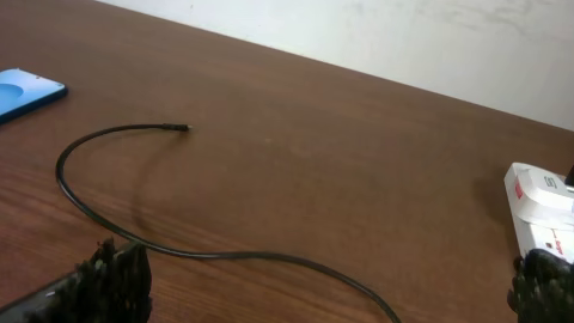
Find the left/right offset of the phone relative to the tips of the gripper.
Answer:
333mm left.
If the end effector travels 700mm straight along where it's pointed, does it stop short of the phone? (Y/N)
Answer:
N.
